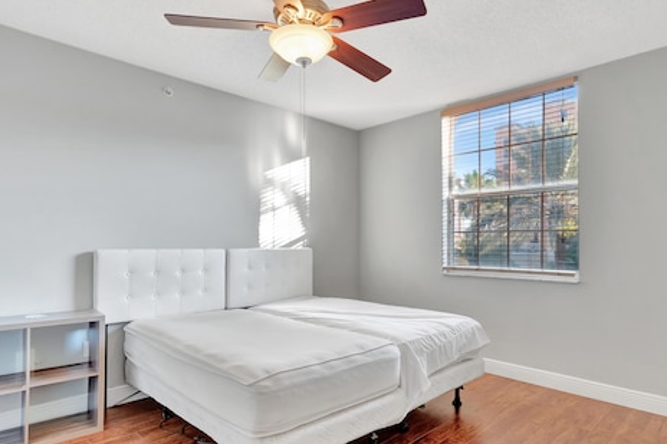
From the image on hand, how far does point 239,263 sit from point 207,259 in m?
0.29

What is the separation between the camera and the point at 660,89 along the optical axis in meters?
2.71

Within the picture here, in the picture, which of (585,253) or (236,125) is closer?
(585,253)

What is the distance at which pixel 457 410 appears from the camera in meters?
2.80

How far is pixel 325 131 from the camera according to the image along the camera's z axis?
461 centimetres

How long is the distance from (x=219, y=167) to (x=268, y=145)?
0.57m

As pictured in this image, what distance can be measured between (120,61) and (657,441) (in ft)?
14.3

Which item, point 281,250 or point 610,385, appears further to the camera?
point 281,250

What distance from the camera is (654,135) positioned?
272cm

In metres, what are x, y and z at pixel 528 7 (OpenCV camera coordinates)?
(1.10, -1.20, 2.31)

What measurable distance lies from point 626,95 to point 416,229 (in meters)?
2.12

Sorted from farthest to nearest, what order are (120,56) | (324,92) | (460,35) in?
(324,92) → (120,56) → (460,35)

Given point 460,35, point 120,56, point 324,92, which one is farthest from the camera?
point 324,92

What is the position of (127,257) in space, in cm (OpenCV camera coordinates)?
(-144, 26, 307)

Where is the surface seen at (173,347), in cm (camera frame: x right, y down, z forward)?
(-88, 70, 236)

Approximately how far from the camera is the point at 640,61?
9.21 ft

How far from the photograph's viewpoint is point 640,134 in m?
2.79

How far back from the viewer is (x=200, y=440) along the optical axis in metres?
2.45

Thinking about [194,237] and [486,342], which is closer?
[486,342]

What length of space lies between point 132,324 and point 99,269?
1.41 ft

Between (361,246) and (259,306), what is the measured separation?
64.7 inches

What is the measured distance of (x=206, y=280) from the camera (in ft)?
11.3

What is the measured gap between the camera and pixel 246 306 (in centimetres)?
367
